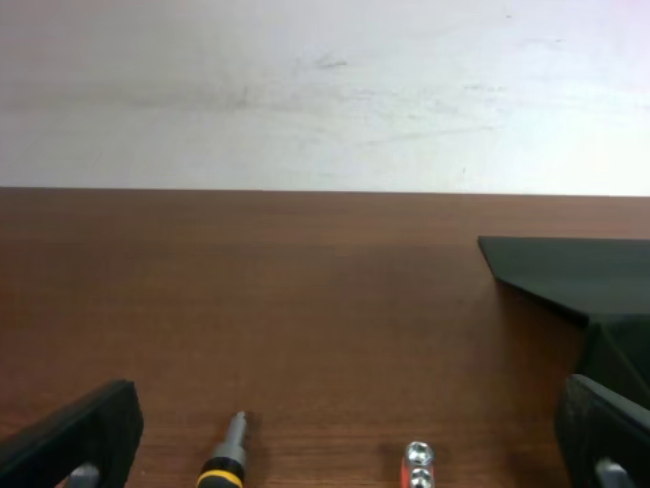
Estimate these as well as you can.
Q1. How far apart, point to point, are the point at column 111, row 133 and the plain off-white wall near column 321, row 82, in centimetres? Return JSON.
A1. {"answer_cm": 29.9}

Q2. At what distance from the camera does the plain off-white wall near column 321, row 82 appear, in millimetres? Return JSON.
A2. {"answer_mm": 569}

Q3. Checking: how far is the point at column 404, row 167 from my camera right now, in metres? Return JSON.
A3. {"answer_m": 0.618}

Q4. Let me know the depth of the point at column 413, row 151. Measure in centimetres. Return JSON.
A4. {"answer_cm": 60.6}

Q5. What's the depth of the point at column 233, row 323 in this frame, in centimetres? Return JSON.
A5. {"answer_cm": 39.3}

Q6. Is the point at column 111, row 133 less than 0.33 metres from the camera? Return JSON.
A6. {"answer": false}

